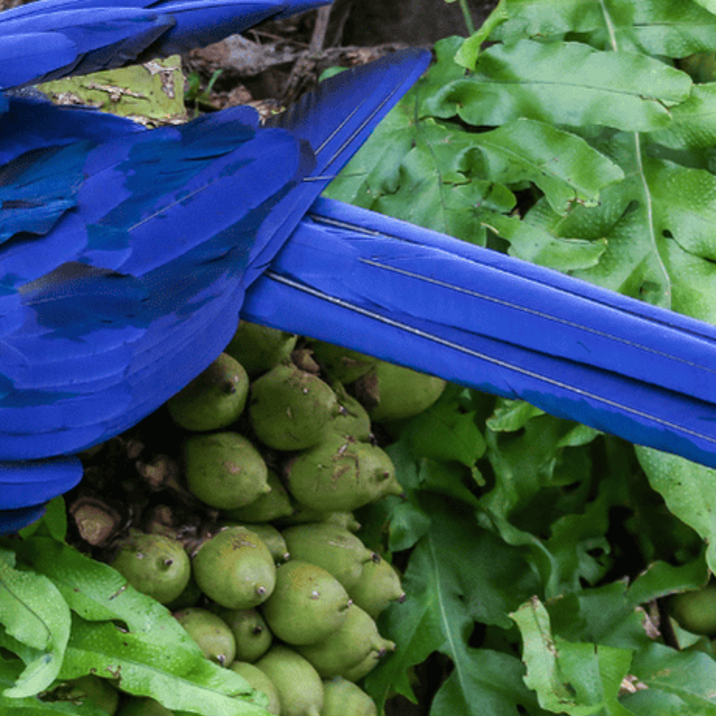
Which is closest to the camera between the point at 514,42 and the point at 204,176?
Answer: point at 204,176
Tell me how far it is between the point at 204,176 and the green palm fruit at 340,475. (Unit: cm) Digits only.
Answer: 17.5
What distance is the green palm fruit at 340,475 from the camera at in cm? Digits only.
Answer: 83.5
